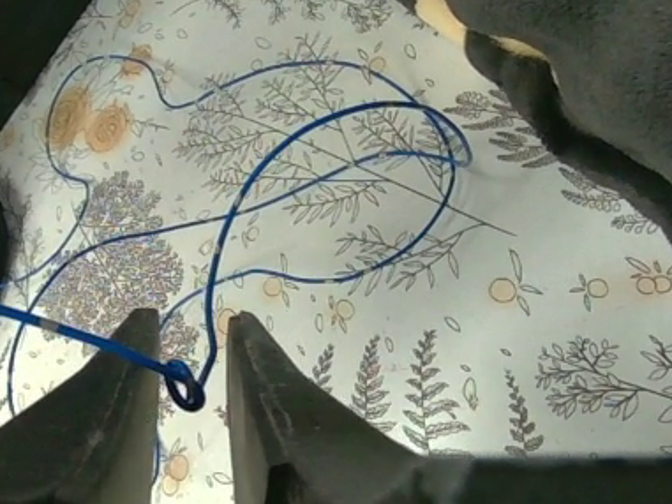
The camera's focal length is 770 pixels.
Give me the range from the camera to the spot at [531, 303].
250 millimetres
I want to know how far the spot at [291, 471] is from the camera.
73 millimetres
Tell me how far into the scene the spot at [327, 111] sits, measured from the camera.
314 millimetres
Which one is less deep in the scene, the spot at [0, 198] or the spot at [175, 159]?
the spot at [175, 159]
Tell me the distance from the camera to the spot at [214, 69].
356 millimetres
